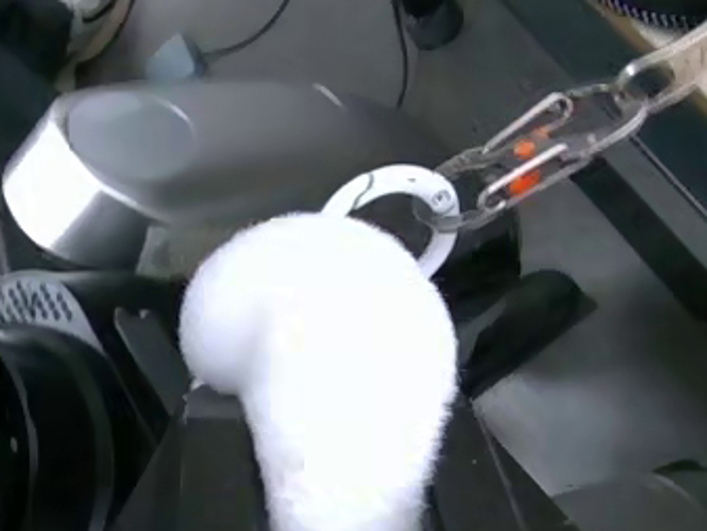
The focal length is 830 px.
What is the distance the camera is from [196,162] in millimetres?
338

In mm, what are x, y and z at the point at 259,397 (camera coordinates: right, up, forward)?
(-8, -12, 72)

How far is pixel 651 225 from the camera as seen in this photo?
2.878 feet

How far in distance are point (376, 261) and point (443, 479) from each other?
2.0 centimetres

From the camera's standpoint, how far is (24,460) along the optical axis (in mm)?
175

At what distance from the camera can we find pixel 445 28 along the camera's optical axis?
987 mm

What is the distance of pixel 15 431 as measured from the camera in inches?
7.05

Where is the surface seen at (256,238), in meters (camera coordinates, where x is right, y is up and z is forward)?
(-0.010, 0.003, 0.082)

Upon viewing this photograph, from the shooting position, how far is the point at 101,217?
1.023 feet

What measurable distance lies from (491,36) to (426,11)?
87mm

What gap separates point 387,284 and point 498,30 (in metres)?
0.961

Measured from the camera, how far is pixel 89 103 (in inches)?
13.14

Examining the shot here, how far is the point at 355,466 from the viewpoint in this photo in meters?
0.067

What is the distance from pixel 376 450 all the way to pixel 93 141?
27.9cm

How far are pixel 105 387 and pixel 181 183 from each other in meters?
0.136

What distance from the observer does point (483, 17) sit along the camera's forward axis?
995mm

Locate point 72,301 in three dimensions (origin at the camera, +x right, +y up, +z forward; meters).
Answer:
(-0.082, -0.010, 0.233)
